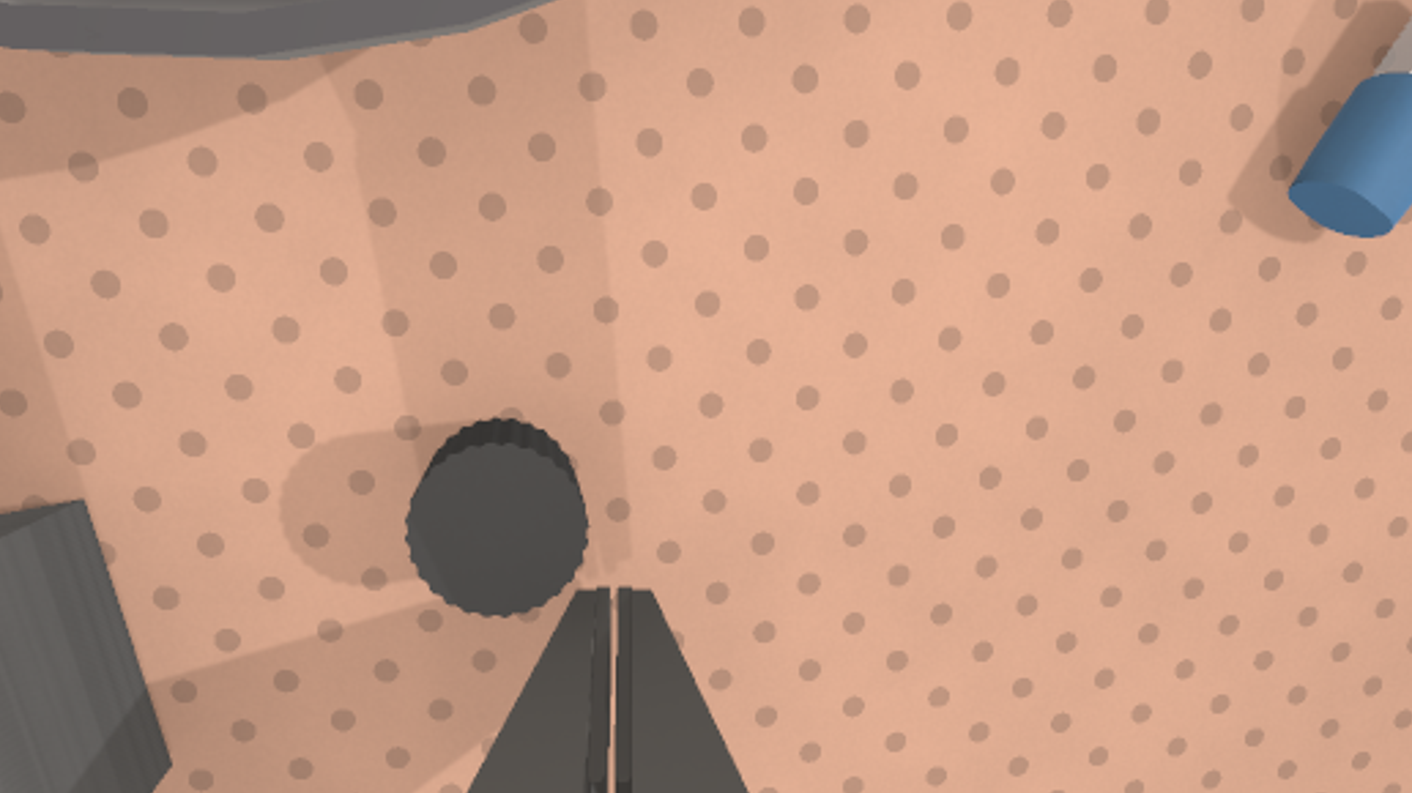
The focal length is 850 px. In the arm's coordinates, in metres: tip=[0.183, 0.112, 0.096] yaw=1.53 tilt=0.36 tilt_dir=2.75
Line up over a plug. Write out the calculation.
Plug: at (1402, 116)
Spot straight below the gripper: (609, 603)
Gap right in the image ≈ 0.111 m
Gap up in the image ≈ 0.073 m
Image right, in the arm's axes = (cos(yaw), sin(yaw)) = (cos(1.53), sin(1.53)) = (0.041, 0.999)
Image up, in the arm's axes = (-sin(yaw), cos(yaw)) = (-0.999, 0.041)
Move = gap right × image right + gap up × image up = 0.111 × (0.041, 0.999) + 0.073 × (-0.999, 0.041) = (-0.068, 0.114) m
Target = tip + move = (0.183, 0.112) + (-0.068, 0.114) = (0.115, 0.226) m
Length of the move = √((-0.068)² + 0.114²) = 0.133 m
Lined up already (within 0.02 m)? 0.133 ≥ 0.02, so no
